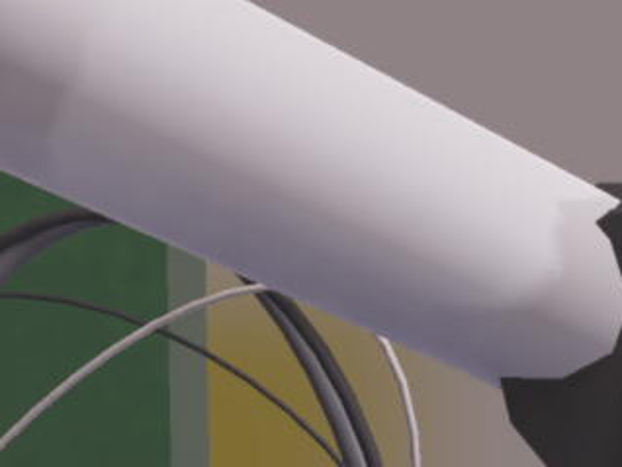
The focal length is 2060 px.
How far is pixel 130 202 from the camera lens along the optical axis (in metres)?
0.661

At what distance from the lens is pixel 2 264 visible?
1.028m

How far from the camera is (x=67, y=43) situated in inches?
24.34

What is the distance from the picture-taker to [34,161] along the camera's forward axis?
642 millimetres

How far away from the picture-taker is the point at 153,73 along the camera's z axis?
634 millimetres

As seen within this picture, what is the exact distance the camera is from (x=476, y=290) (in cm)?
71.6

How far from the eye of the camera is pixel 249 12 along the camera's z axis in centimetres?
67.3

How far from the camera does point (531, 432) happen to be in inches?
29.88
